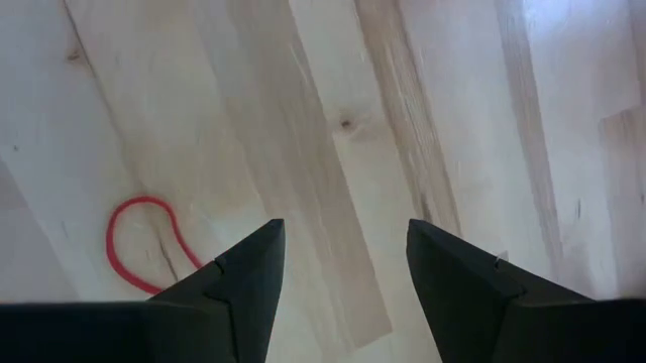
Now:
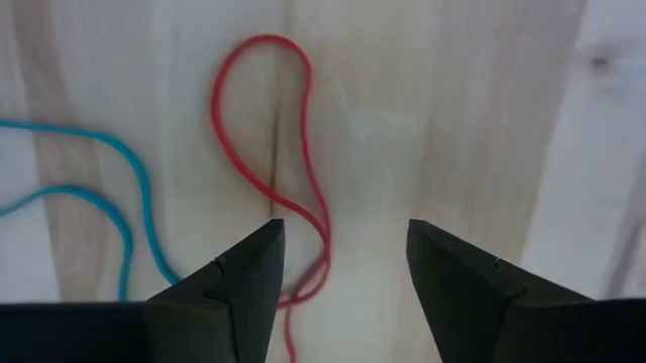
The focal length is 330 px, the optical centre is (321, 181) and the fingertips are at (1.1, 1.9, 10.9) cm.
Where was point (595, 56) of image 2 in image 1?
[342, 121]
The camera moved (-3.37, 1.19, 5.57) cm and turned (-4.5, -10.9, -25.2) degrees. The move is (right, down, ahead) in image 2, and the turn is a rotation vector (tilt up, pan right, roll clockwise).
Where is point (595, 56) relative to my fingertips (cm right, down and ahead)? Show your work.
Match in image 1: (342, 121)
Lens distortion: small
With the camera's turn undone = (342, 121) rotated by (4.5, 10.9, 25.2) degrees = (437, 121)
Shift in x = 437 - 595 = -158 px
Pixels from centre = 437 - 321 = 116 px
Depth = (focal length * move right - pixels from centre * move ahead) / shift = (330 * (-3.37) - 116 * 5.57) / (-158) = (-1112.1 - 646.12) / (-158) = -1758.22 / (-158) = 11.1 cm
Right of the camera: about 9.4 cm
Down from the camera: about -4.2 cm
From the fingertips = (right, down, depth) - fingertips = (9.4, -4.2, 11.1) - (1.1, 1.9, 10.9) = (8.3, -6.1, 0.2) cm
Would closing now pinch that exact spot? no
